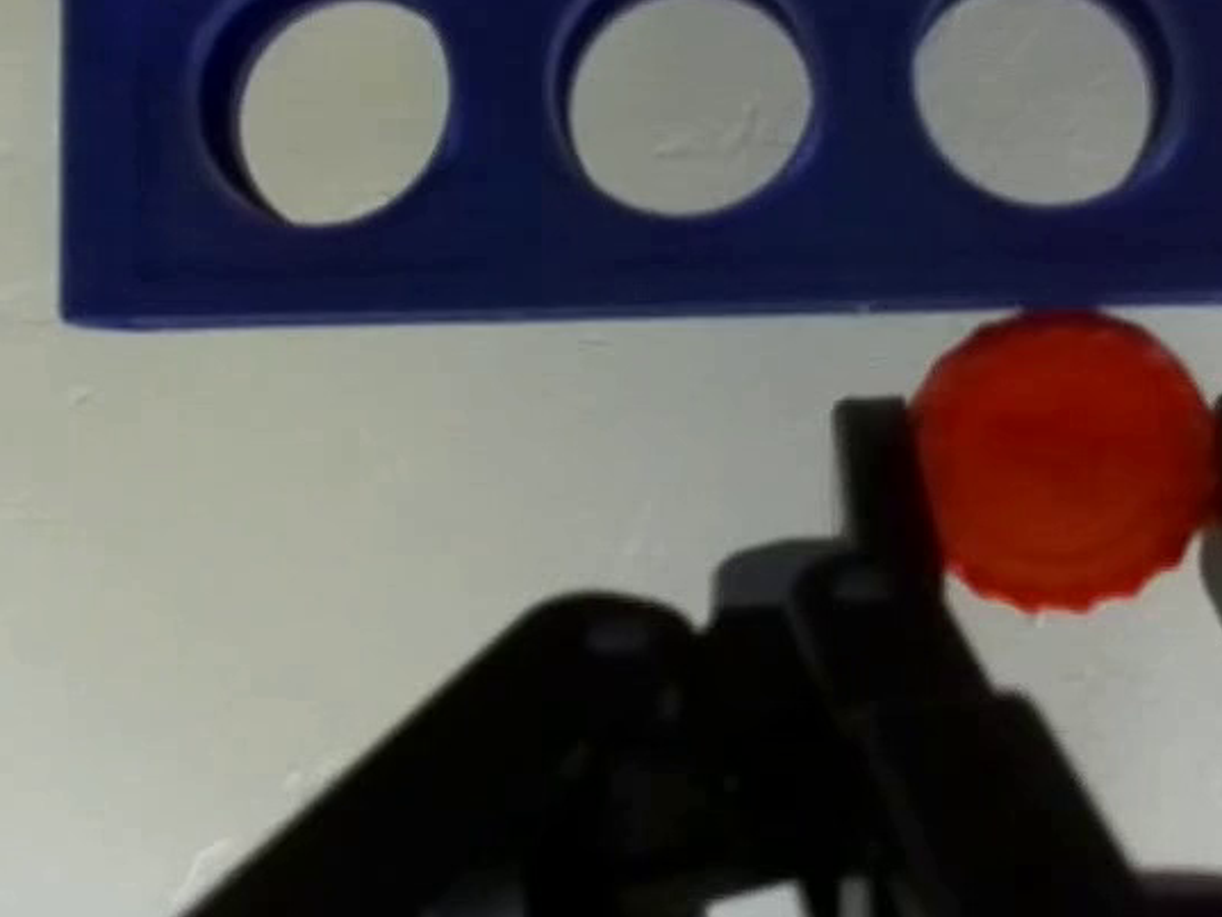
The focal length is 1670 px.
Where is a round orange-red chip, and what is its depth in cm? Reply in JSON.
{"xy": [1059, 410], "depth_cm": 16.0}
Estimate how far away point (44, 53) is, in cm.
29.2
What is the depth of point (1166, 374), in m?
0.16
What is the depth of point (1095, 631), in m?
0.31
